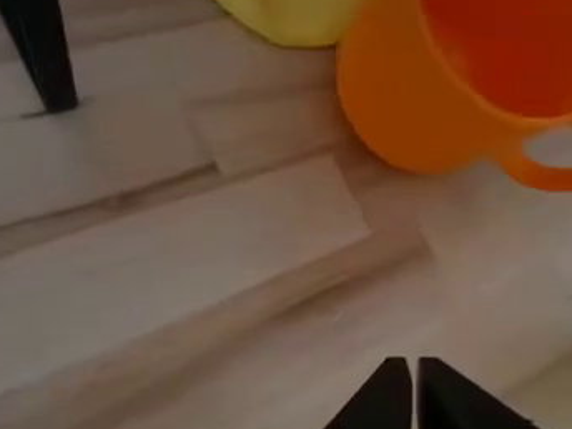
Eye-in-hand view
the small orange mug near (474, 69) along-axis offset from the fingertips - 17.4 centimetres
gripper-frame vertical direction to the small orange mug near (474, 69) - Up
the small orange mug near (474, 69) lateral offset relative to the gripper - Right by 4.0 centimetres
